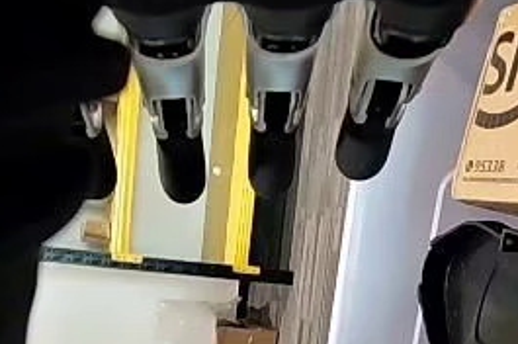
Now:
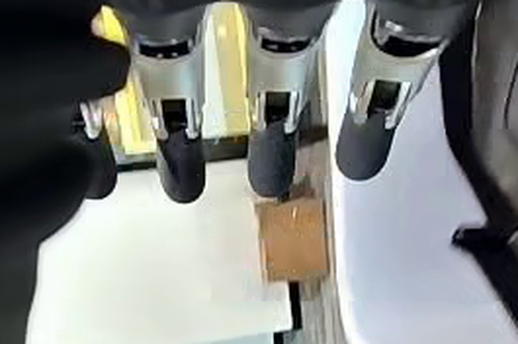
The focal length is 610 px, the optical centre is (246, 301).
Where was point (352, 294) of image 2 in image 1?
out of view
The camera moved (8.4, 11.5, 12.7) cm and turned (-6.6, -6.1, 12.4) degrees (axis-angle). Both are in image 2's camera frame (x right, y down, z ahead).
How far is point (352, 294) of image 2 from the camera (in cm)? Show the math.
Match in image 1: out of view, so can't triangulate
Depth by eye ≈ 42.0 cm
